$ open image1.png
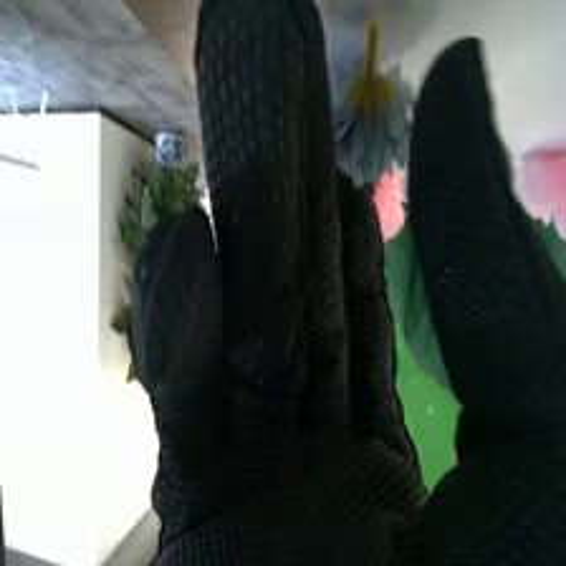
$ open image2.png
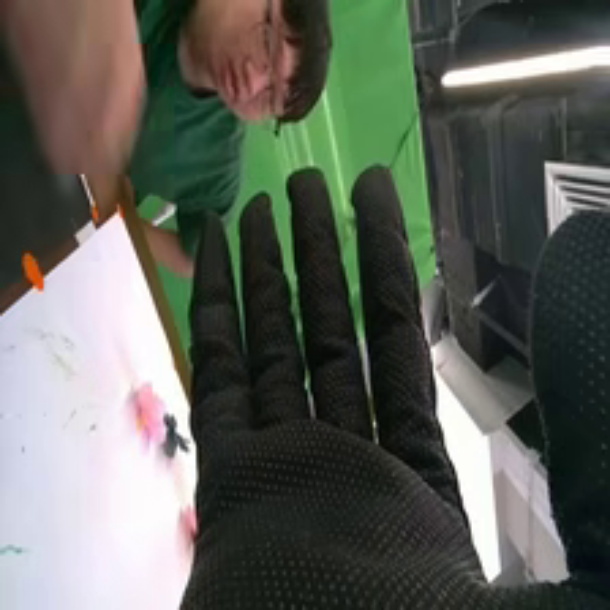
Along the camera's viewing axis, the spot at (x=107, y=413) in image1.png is 2.3 m out.
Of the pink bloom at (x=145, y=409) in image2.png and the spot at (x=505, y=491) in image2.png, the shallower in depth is the pink bloom at (x=145, y=409) in image2.png.
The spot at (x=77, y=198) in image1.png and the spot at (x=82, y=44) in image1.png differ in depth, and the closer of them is the spot at (x=82, y=44) in image1.png.
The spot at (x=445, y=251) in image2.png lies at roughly 3.0 m from the camera.
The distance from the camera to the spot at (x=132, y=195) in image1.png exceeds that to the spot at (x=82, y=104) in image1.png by 0.3 m.
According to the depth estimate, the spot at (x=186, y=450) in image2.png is 0.4 m from the camera.
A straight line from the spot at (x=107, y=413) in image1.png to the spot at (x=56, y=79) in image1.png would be 1.4 m long.
